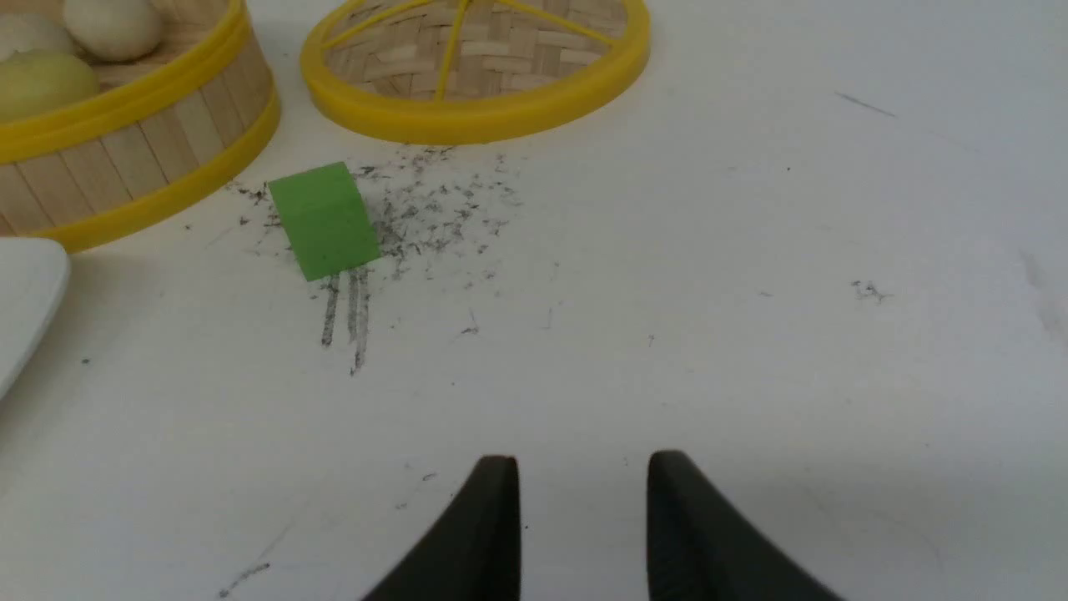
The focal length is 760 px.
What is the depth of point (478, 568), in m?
0.08
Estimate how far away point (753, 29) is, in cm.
50.2
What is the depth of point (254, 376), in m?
0.30
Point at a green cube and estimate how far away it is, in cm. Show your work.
Position in the image: (328, 226)
Edges: (306, 172), (345, 270)
Size in the image = sqrt((345 - 306)**2 + (270 - 172)**2) = 105 px
True size ~ 4.7 cm
Depth = focal length * true size / size in the image = 760 * 4.7 / 105 = 34.0 cm
